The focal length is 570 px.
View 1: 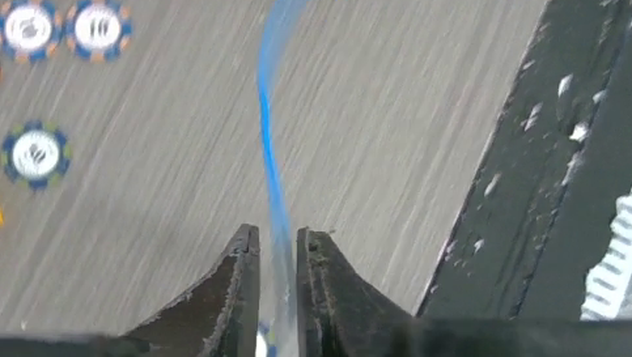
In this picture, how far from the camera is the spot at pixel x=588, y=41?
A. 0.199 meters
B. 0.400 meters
B. 0.400 meters
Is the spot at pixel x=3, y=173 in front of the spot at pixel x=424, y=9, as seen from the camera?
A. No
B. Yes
B. Yes
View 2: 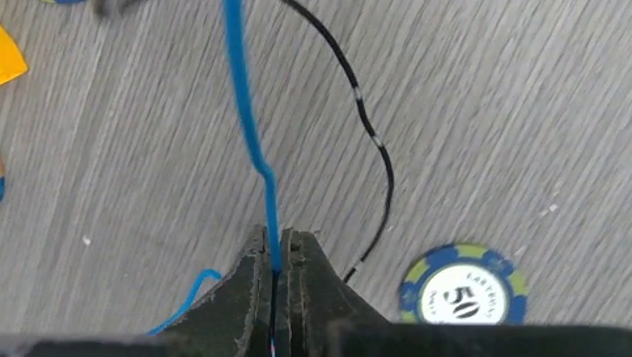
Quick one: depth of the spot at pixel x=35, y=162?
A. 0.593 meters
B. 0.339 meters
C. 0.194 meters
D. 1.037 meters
C. 0.194 meters
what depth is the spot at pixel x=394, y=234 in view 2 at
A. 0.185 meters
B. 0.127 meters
A. 0.185 meters
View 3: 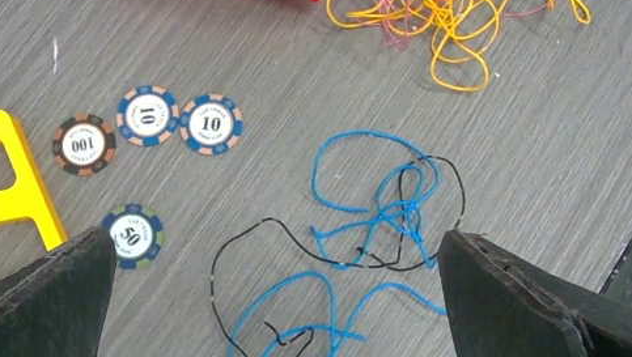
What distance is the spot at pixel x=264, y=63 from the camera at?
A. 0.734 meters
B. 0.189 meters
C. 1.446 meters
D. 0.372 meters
D. 0.372 meters
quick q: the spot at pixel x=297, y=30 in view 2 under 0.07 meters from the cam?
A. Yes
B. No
B. No
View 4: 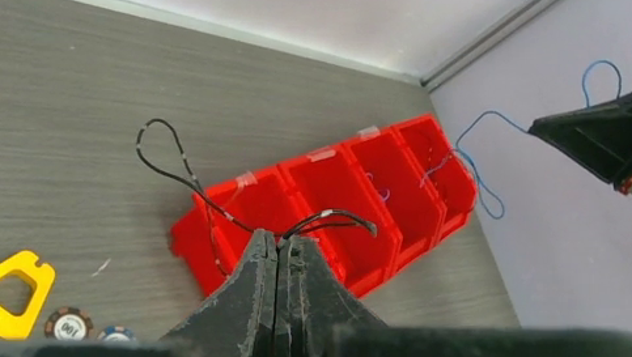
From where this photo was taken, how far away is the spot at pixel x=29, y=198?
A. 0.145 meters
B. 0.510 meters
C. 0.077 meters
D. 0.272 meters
B. 0.510 meters
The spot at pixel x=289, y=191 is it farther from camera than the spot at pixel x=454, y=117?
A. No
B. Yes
A. No
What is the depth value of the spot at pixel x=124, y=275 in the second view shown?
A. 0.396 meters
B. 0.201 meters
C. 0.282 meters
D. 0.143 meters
B. 0.201 meters
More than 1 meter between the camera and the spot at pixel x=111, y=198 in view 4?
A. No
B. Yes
A. No
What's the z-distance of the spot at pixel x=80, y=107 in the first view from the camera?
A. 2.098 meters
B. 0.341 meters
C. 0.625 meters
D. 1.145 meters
B. 0.341 meters
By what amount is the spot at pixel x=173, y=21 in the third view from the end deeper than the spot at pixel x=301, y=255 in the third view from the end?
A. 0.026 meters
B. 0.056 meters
B. 0.056 meters
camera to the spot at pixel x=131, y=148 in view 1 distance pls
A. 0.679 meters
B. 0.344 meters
B. 0.344 meters
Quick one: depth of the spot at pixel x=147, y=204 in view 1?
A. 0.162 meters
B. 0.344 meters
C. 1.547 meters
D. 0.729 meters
B. 0.344 meters
